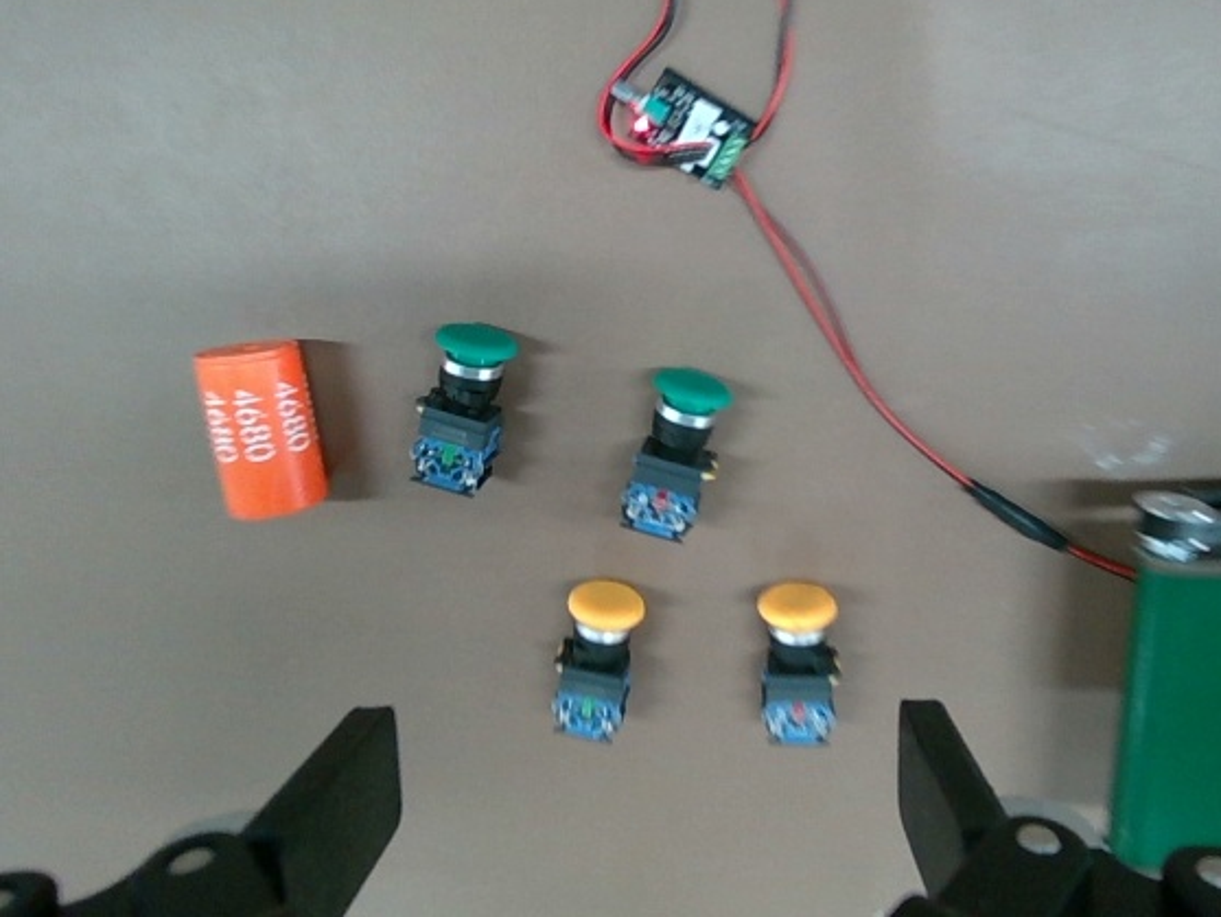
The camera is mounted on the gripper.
Can u tell how long the orange cylinder is
(1) 4.4 cm
(2) 31.0 cm
(3) 16.1 cm
(4) 8.4 cm
(4)
Next, the distance between the small circuit board @ x=679, y=112 and the yellow-capped button @ x=799, y=609.
(1) 67.2 cm
(2) 24.4 cm
(3) 14.7 cm
(4) 40.5 cm
(2)
